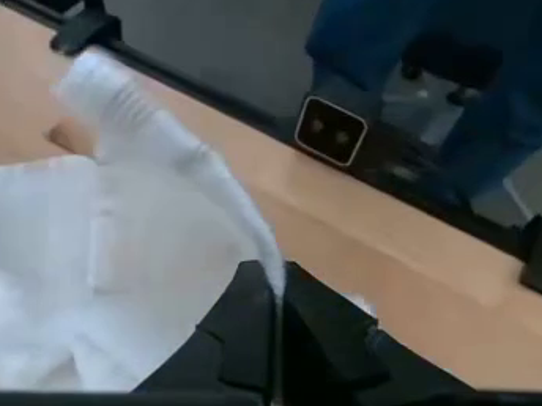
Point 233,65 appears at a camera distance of 160.8 cm.
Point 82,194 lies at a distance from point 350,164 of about 17.7 cm.
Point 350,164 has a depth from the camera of 35.0 cm.
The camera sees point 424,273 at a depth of 32.3 cm.
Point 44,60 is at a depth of 38.3 cm.
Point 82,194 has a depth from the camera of 31.6 cm.
